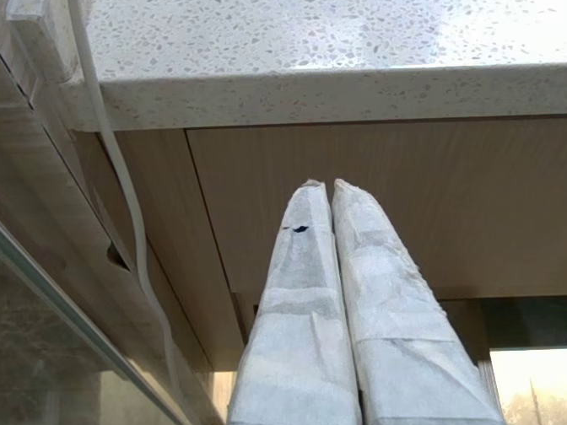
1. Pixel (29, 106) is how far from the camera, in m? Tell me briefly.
I'd say 0.27m.
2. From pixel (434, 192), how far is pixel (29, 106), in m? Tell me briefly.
About 0.30m, straight-line.
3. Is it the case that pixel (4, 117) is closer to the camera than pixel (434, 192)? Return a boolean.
true
